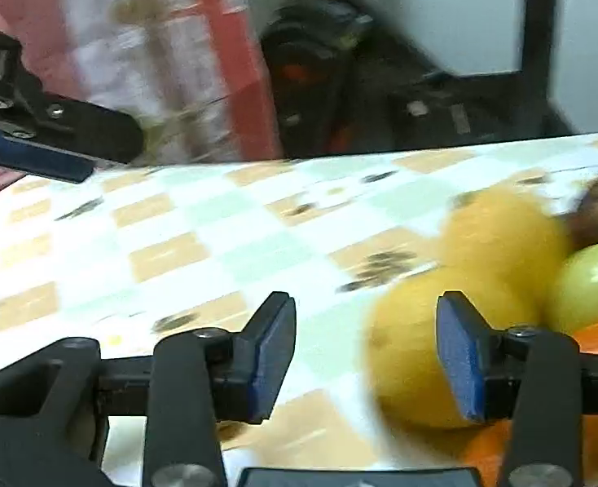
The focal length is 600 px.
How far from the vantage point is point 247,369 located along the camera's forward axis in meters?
0.097

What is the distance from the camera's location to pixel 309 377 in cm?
25.7

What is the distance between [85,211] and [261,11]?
37.40 inches

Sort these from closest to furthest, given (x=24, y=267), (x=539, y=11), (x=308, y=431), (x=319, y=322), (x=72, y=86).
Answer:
(x=308, y=431) < (x=319, y=322) < (x=24, y=267) < (x=539, y=11) < (x=72, y=86)

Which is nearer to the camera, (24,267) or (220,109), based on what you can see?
(24,267)

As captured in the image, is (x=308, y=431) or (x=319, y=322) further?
(x=319, y=322)

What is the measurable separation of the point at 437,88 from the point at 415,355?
77.4cm

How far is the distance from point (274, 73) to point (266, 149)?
0.603 ft

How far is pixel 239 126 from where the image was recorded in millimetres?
1237

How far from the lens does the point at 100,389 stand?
0.088 meters

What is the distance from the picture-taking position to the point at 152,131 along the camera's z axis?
1.123 m

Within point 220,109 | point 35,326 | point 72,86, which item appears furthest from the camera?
point 220,109

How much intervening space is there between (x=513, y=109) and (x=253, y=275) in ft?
2.520

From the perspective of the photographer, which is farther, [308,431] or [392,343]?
[308,431]

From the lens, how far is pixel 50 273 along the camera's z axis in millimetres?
414

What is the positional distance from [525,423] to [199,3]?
1175 mm

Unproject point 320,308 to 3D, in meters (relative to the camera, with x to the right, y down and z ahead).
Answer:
(0.010, 0.032, 0.304)

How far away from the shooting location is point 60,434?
0.068 m

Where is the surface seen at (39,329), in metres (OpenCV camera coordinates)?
(-0.154, 0.054, 0.341)

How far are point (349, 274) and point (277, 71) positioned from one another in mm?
1064

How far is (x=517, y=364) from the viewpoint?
0.310ft

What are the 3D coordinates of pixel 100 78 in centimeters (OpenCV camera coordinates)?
(-35.9, -28.4, 103.1)

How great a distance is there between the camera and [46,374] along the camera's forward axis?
85 millimetres
